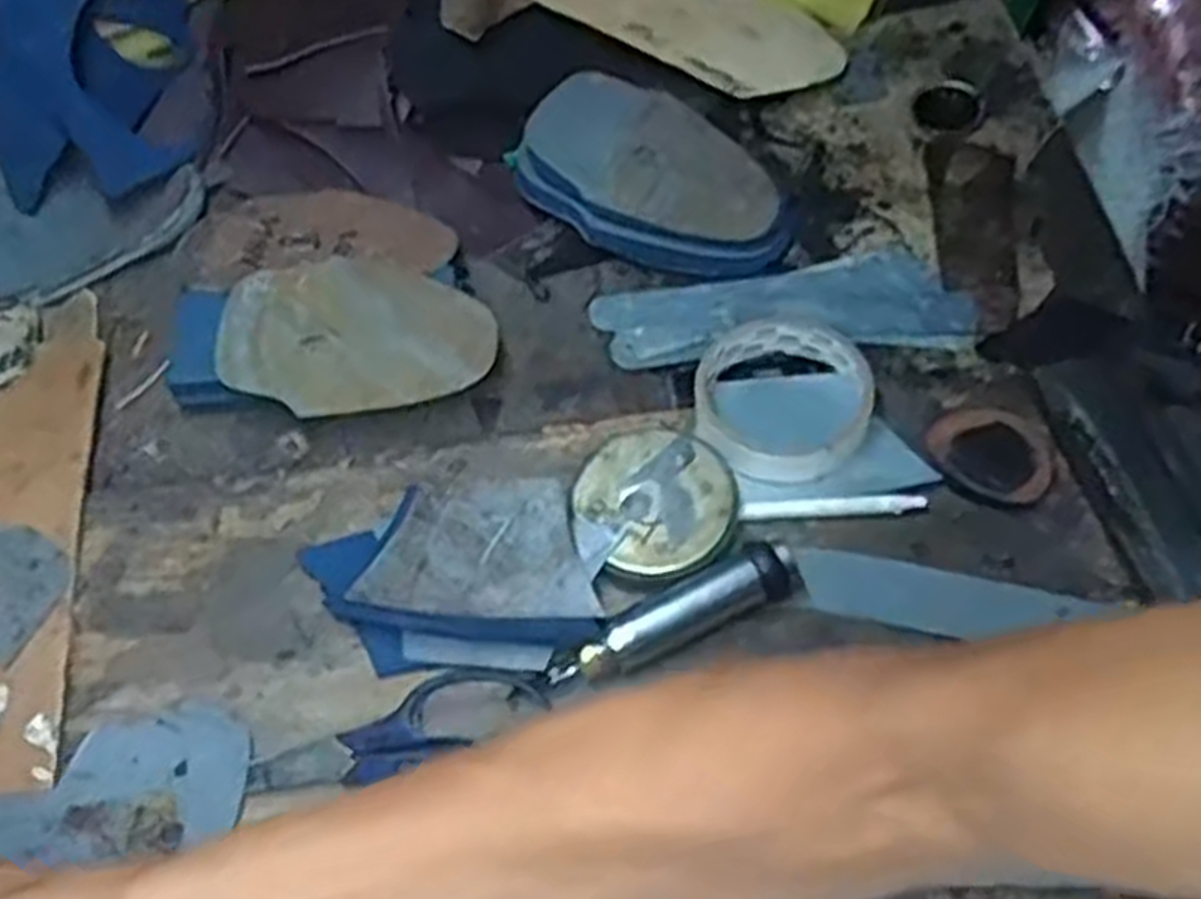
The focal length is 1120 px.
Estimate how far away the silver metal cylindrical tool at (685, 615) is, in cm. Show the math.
Opposite edges: (543, 678), (793, 559)
Physical span parallel to the image plane ≈ 12.5 cm
Apparent span = √((793 - 543)² + (678 - 559)²) = 277 px
Depth = focal length × physical span / apparent span = 1120 × 12.5 / 277 = 50.5 cm
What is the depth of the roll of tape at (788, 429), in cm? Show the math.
Opposite edges: (693, 399), (876, 399)
Physical span parallel to the image plane ≈ 9.1 cm
Apparent span = 876 - 693 = 183 px
Depth = focal length × physical span / apparent span = 1120 × 9.1 / 183 = 55.7 cm
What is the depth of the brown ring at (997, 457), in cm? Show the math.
Opposite edges: (926, 452), (1052, 452)
Physical span parallel to the image plane ≈ 6.0 cm
Apparent span = 1052 - 926 = 126 px
Depth = focal length × physical span / apparent span = 1120 × 6.0 / 126 = 53.3 cm
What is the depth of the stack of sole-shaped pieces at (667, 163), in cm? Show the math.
Opposite edges: (538, 105), (775, 264)
Physical span parallel to the image plane ≈ 16.3 cm
Apparent span = √((775 - 538)² + (264 - 105)²) = 285 px
Depth = focal length × physical span / apparent span = 1120 × 16.3 / 285 = 64.1 cm
